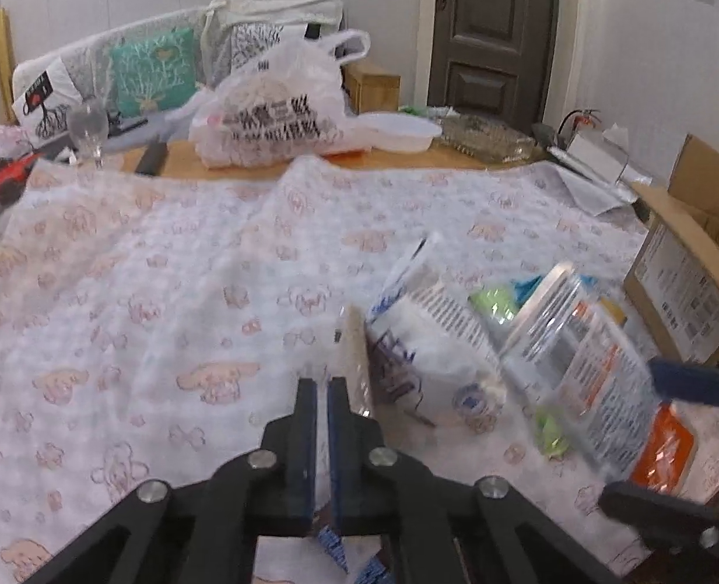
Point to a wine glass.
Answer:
(88, 128)

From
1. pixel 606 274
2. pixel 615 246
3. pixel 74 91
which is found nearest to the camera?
pixel 606 274

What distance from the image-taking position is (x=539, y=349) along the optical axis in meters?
0.116

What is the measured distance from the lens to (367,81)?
0.949m

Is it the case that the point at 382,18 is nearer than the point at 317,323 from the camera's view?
No

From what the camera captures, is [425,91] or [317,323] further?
[425,91]

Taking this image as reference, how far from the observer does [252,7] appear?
116.0 cm

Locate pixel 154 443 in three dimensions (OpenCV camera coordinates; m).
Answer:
(-0.109, 0.083, 0.158)

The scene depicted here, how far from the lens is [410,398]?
18.9cm

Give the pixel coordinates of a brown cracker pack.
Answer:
(354, 355)

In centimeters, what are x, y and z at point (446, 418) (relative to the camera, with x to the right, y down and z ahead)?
(4.9, 6.9, 18.6)

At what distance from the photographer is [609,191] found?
439 mm

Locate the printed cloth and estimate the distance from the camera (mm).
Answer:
[146, 280], 254 mm

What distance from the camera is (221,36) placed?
1.180 meters

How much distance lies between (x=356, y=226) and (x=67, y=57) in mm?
1896

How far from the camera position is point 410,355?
0.595 ft

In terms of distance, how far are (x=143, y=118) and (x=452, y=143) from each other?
1.269 meters

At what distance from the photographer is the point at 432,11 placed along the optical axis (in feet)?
4.462

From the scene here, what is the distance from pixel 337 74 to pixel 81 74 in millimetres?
1643

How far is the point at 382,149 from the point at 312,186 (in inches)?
8.02

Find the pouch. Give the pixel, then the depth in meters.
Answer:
[584,367], 0.117 meters

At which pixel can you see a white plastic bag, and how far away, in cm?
[274,105], 37.9 cm
